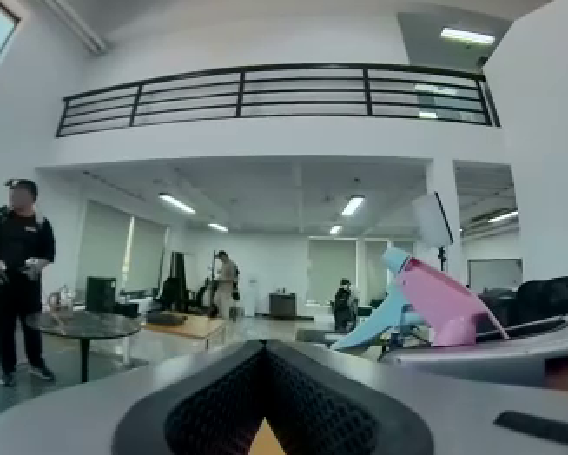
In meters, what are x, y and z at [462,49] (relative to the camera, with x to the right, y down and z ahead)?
(3.366, -3.206, 3.757)

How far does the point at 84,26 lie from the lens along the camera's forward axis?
104.03 inches

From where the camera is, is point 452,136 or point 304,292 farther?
point 304,292

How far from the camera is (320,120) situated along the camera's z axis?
2.400 metres

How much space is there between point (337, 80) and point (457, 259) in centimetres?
215.4

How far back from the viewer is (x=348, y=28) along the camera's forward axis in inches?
111.65

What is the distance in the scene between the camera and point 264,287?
6.527 metres

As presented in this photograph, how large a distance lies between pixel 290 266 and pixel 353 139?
4632 mm

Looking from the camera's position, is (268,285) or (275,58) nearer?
(275,58)

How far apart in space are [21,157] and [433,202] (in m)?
4.532

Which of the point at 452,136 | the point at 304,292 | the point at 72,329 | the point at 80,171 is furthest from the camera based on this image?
the point at 304,292

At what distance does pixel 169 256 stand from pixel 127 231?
62.49 inches

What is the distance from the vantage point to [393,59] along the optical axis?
106.38 inches

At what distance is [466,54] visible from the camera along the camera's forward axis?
3728 mm

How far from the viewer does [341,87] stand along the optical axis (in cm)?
261.1

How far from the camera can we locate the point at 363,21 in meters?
2.843

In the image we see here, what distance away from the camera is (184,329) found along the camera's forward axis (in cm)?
254.2

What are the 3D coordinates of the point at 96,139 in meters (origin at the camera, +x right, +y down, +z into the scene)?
(-2.271, -1.055, 2.626)

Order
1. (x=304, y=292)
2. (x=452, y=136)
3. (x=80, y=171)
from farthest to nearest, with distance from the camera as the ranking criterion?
(x=304, y=292) > (x=80, y=171) > (x=452, y=136)

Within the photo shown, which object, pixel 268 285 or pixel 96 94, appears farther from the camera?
pixel 268 285

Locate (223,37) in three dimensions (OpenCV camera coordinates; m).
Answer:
(-0.788, -2.570, 2.968)

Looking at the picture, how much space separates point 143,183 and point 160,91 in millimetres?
1715

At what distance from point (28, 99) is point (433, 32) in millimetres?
5965
